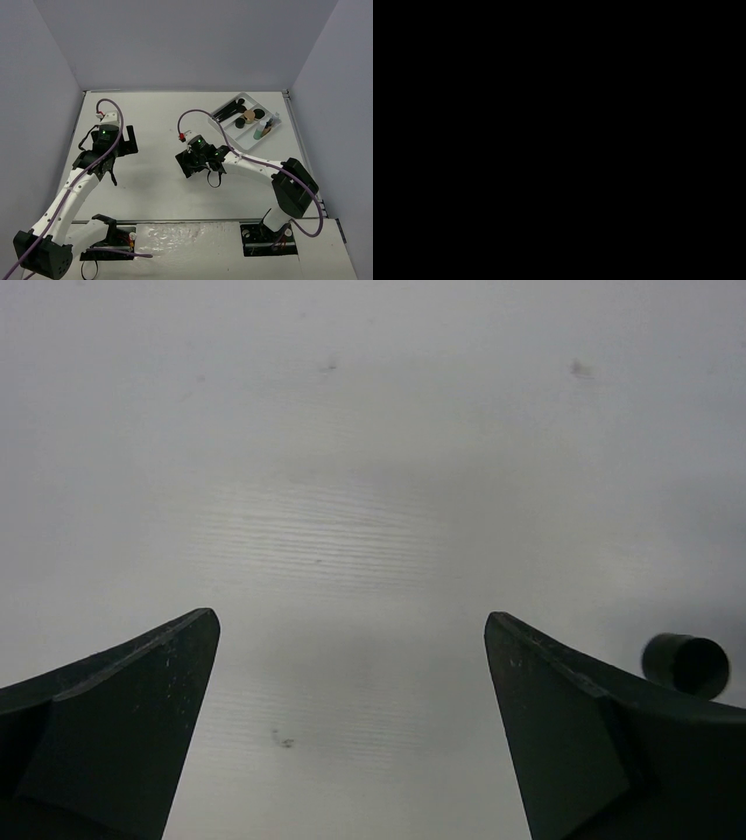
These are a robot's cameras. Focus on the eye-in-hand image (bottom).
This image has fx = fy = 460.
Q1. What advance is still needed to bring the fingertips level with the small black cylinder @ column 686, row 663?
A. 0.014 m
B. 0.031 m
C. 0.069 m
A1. C.

